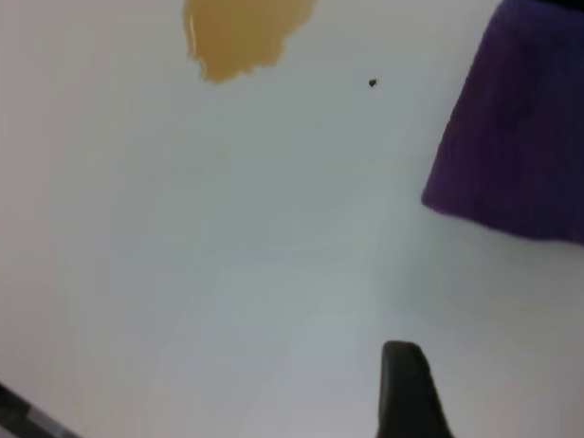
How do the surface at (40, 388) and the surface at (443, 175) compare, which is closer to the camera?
That would be the surface at (443, 175).

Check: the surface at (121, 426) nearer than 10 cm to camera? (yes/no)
No

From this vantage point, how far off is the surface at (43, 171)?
Looks like 33.7 cm.

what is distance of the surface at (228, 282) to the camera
The depth is 30.9 cm.

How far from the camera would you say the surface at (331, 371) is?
Around 29.6 cm.

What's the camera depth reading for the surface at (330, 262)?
I'd estimate 29.8 cm.

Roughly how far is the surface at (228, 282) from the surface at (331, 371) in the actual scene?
7.1 cm or so.

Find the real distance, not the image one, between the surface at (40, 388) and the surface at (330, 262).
Somewhere around 18.4 cm.

